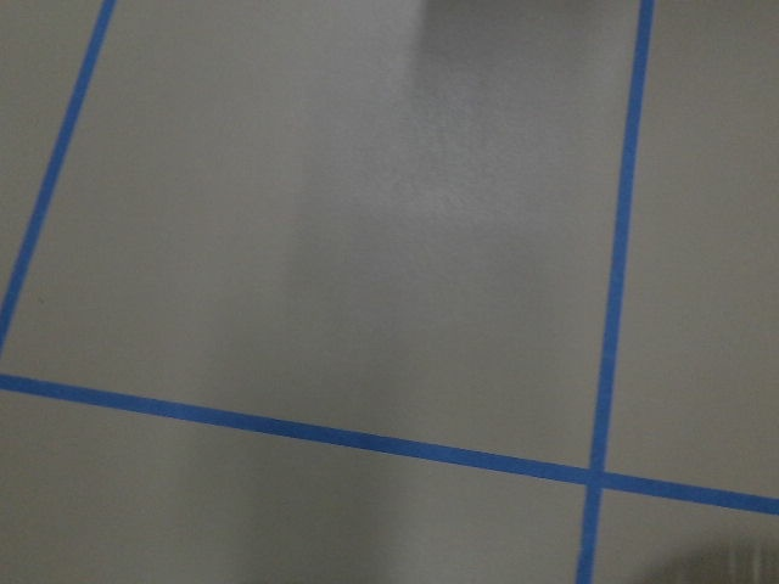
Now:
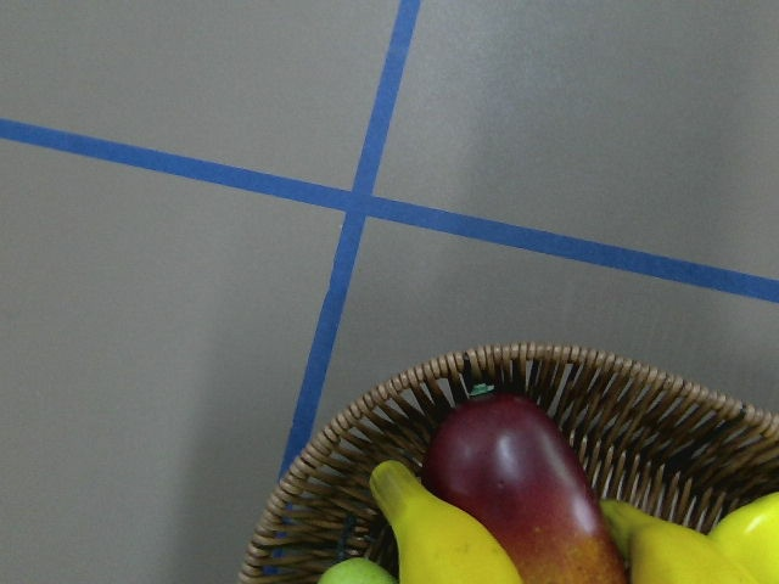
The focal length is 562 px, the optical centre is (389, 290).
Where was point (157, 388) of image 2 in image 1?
out of view
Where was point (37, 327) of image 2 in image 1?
out of view
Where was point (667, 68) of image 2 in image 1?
out of view
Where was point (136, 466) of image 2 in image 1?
out of view
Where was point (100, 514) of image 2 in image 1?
out of view
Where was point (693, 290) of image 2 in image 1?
out of view
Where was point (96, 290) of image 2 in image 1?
out of view
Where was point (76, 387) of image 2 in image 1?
out of view
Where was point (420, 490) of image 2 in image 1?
out of view
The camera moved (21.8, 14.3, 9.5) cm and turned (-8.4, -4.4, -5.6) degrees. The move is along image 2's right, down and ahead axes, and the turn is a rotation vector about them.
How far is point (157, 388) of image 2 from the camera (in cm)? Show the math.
Match in image 1: out of view, so can't triangulate
Estimated depth ≈ 26.3 cm
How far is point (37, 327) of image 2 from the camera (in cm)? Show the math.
Match in image 1: out of view, so can't triangulate
Estimated depth ≈ 26.9 cm
